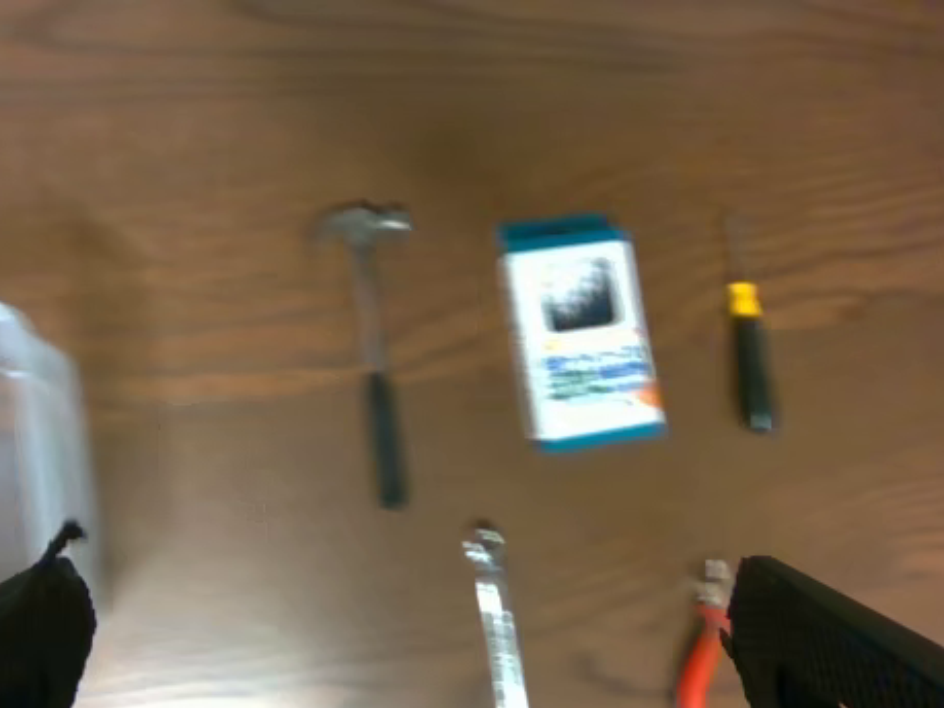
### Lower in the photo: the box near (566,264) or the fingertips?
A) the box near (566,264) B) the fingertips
B

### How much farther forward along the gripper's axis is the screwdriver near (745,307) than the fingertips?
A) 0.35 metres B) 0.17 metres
A

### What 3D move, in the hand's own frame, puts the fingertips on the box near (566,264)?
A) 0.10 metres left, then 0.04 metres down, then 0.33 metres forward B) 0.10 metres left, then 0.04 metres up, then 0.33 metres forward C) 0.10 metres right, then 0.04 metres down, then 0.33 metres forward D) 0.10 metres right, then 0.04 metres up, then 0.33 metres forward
C

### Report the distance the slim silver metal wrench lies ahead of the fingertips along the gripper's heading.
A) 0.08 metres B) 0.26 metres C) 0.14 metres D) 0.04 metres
B

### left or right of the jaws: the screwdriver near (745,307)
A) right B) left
A

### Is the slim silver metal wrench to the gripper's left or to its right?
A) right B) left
A

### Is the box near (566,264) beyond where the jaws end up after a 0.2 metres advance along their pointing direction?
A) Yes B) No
A

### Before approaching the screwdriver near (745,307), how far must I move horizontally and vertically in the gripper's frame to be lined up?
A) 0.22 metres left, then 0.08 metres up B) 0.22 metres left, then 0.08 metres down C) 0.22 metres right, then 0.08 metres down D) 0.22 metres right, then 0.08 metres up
C

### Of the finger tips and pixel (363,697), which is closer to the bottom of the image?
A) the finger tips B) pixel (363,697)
B

